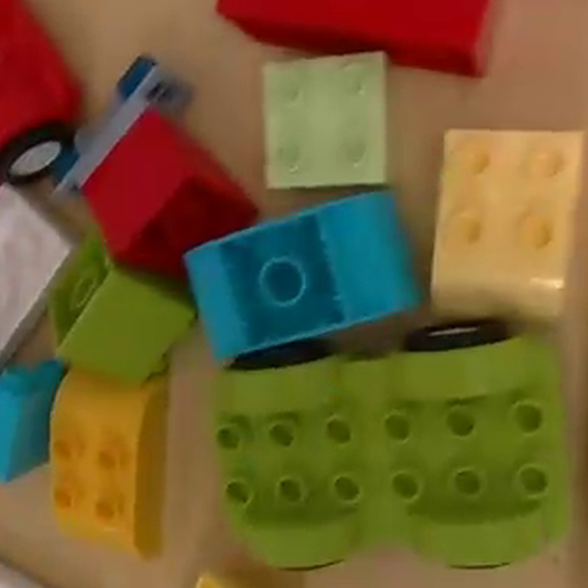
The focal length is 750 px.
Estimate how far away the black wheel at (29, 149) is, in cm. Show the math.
True size ≈ 1.4 cm
Edge pixels: (16, 136), (50, 170)
Size in pixels = sqrt((50 - 16)^2 + (170 - 136)^2) = 48 px
Distance from the camera = focal length * true size / size in pixels = 750 * 1.4 / 48 = 21.9 cm
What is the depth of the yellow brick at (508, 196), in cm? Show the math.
True size ≈ 4.4 cm
Edge pixels: (498, 312), (515, 130)
Size in pixels = sqrt((515 - 498)^2 + (312 - 130)^2) = 183 px
Distance from the camera = focal length * true size / size in pixels = 750 * 4.4 / 183 = 18.0 cm
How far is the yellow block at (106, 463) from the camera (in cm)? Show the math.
True size ≈ 5.1 cm
Edge pixels: (103, 540), (111, 381)
Size in pixels = sqrt((111 - 103)^2 + (540 - 381)^2) = 159 px
Distance from the camera = focal length * true size / size in pixels = 750 * 5.1 / 159 = 24.1 cm
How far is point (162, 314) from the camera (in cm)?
22.1
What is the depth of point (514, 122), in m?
0.195
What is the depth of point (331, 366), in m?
0.201
